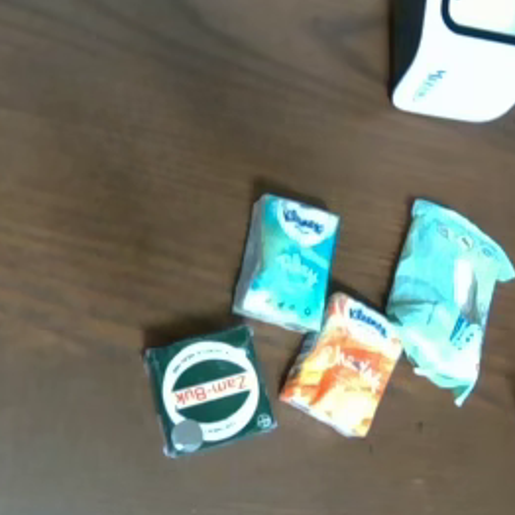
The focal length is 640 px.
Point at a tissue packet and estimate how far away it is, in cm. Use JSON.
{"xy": [451, 268], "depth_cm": 39.9}
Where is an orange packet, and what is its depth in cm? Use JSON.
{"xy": [346, 362], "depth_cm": 37.5}
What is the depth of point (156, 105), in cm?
41.5
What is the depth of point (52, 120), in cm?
39.7
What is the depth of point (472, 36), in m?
0.403
